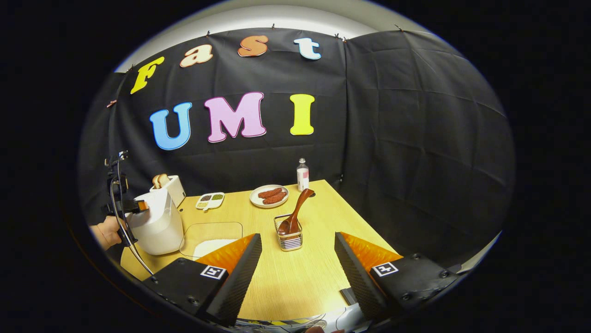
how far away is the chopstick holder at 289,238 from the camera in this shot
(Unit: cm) roughly 39.2 centimeters
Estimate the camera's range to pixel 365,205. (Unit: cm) roughly 95.2 centimeters
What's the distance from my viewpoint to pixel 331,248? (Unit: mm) roughly 400 millimeters
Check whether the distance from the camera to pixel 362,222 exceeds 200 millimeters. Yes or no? yes
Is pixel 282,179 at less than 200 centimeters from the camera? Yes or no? yes
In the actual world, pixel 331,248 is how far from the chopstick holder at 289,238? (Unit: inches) roughly 5.6 inches
